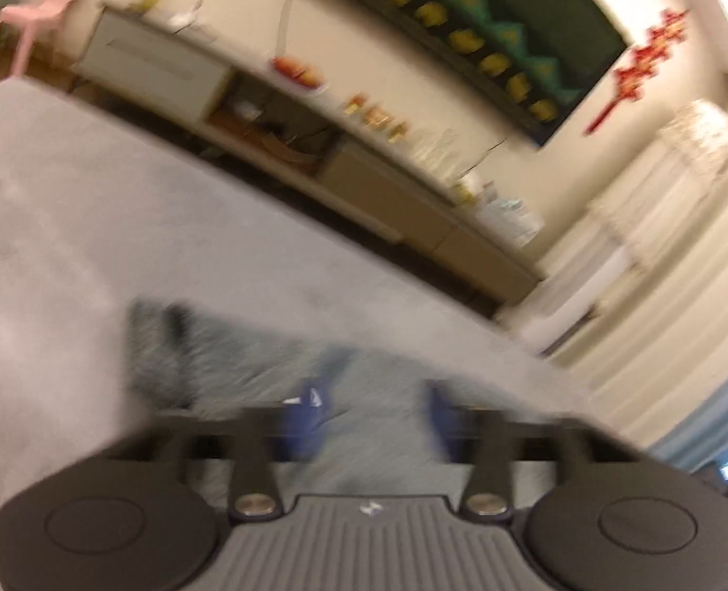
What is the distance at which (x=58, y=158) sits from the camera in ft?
0.92

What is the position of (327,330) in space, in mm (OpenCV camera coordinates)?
(-34, 33, 362)

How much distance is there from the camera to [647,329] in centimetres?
158.4

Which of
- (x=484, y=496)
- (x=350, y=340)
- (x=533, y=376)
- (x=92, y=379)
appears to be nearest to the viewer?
(x=484, y=496)

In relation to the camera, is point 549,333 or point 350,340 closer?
point 350,340

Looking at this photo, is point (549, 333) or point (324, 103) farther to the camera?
point (549, 333)

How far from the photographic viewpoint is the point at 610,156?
67.48 inches

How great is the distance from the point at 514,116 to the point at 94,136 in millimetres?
1643

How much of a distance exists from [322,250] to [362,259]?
70 mm

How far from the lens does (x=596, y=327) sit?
1.84 metres

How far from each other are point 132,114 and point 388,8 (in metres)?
1.11

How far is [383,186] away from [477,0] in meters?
0.89

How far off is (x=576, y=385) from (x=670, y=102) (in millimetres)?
1942

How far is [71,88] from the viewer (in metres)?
1.10

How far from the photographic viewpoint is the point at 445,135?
155.6 centimetres

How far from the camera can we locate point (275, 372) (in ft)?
0.86

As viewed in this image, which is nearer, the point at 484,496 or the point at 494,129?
the point at 484,496

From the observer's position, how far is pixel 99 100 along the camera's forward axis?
1.20 metres

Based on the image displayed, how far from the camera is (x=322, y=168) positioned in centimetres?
139.4

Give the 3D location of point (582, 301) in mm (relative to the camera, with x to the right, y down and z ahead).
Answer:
(1112, 26, 1768)

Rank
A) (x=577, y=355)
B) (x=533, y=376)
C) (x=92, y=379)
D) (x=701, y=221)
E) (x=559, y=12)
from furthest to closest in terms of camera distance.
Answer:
1. (x=577, y=355)
2. (x=701, y=221)
3. (x=559, y=12)
4. (x=533, y=376)
5. (x=92, y=379)

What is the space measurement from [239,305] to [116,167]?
210mm

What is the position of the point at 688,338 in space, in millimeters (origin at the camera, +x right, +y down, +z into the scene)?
(1533, 196, 1361)
